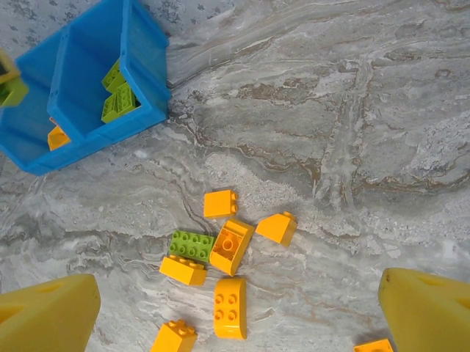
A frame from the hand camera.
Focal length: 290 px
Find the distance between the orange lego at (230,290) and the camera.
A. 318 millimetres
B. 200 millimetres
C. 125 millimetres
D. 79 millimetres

A

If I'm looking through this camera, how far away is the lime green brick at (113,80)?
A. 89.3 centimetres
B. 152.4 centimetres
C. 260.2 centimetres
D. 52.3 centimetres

D

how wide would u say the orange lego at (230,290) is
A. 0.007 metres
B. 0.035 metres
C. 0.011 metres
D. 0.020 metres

B

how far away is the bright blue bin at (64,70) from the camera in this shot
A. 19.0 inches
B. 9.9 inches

A

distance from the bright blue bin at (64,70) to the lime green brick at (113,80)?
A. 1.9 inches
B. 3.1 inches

B

